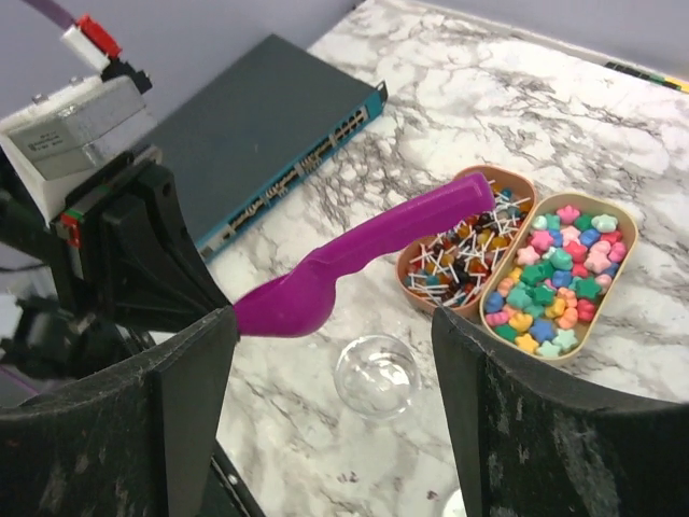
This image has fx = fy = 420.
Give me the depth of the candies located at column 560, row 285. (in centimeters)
Approximately 44 centimeters
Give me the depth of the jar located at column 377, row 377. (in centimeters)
Approximately 47 centimeters
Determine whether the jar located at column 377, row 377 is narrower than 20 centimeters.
Yes
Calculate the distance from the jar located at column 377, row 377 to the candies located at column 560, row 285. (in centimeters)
Approximately 22 centimeters
